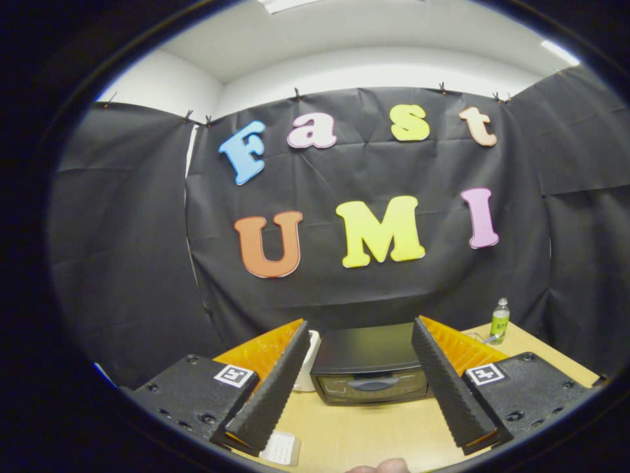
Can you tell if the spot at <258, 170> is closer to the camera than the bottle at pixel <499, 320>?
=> no
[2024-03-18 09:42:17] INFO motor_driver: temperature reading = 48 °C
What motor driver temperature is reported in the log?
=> The log reports a motor driver temperature of 48 °C.
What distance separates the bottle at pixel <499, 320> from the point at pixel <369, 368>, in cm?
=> 48.4 cm
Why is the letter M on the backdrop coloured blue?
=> The letter M is yellow, not blue.
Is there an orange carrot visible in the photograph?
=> No, there is no carrot visible in the photograph.
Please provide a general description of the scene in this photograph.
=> A wide-angle view shows a two-jawed gripper over a pale wooden table that holds a dark box-shaped object and a bottle. Behind the table hangs a black cloth backdrop bearing colourful letters that spell "Fast UMI".
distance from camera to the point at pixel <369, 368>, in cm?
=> 36.4 cm
